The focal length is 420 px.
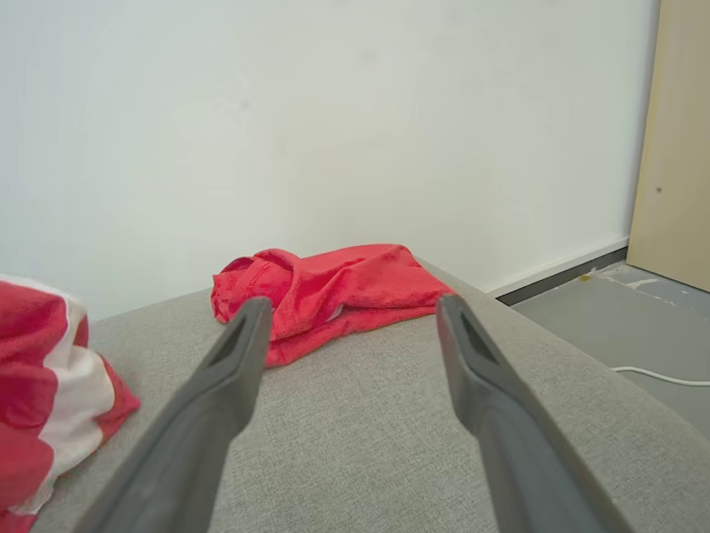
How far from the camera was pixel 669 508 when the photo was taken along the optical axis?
0.210 m

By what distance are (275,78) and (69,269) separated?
41.4 cm

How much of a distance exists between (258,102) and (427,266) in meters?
0.369

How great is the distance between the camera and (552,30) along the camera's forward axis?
80.6 cm

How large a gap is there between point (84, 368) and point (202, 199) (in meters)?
0.422

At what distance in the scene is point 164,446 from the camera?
0.068 m

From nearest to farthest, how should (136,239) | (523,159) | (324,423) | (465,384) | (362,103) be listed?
(465,384), (324,423), (136,239), (362,103), (523,159)

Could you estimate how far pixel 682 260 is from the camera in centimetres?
101.5

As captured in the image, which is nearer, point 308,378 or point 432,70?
point 308,378

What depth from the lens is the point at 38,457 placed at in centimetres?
23.8

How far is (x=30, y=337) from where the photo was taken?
243 mm

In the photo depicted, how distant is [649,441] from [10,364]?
0.385 metres

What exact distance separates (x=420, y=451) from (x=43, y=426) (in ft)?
0.750

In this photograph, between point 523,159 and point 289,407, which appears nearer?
point 289,407

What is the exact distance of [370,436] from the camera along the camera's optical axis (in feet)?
0.890

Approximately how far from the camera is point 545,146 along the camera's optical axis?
888 mm

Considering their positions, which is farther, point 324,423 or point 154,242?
point 154,242

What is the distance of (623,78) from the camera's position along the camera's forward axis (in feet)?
3.004

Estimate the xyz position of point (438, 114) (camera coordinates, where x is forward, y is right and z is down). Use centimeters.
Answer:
(76.5, 15.6, -28.1)

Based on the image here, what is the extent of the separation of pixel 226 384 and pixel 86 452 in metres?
0.264

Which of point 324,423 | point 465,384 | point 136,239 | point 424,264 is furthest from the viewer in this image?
point 136,239

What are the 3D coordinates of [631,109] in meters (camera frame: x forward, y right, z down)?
(0.957, 0.658, -0.375)

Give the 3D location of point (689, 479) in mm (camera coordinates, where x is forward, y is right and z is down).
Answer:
(228, 193, 123)
